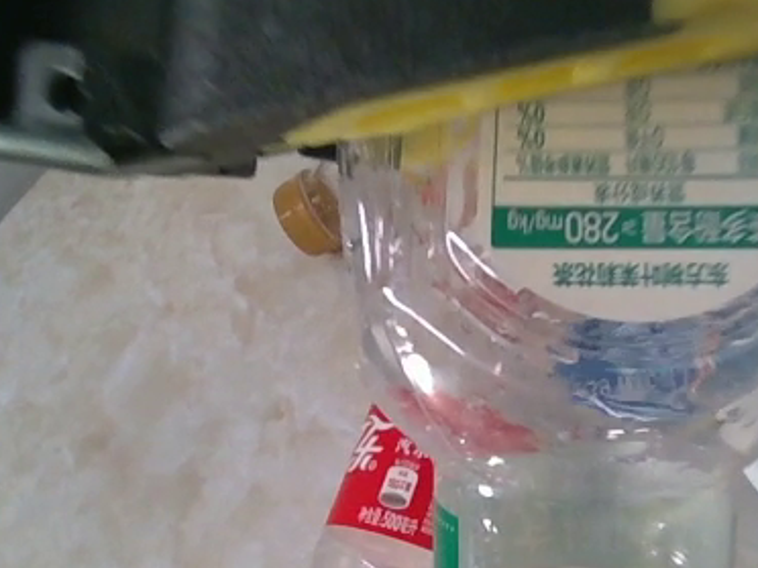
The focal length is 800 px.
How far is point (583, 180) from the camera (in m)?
0.08
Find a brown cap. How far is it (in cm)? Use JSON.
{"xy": [296, 212], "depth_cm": 38.1}
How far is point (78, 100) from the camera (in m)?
0.06
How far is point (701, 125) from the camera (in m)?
0.08
